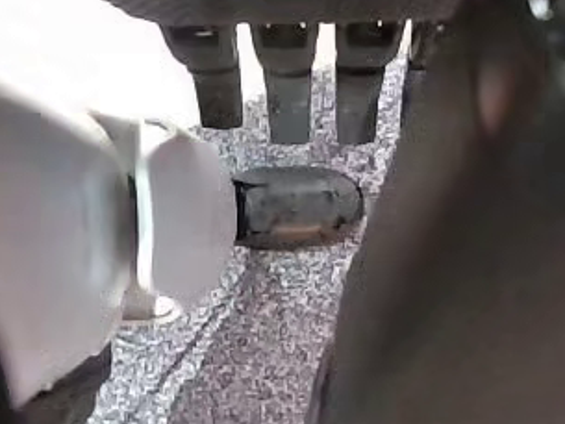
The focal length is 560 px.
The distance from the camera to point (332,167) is 50.9 centimeters.
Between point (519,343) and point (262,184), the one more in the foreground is point (519,343).
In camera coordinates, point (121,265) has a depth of 17.0 centimeters.
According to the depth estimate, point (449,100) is 6.1 centimeters from the camera.
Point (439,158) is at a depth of 6.3 centimeters.
